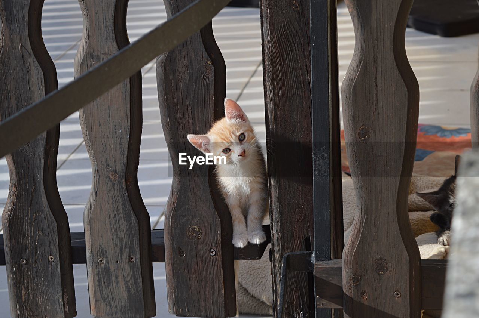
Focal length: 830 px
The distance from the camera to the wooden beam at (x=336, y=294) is 1.24 m.
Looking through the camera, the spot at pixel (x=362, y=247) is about 1.21 m away.
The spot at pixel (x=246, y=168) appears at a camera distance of 1.38 m.
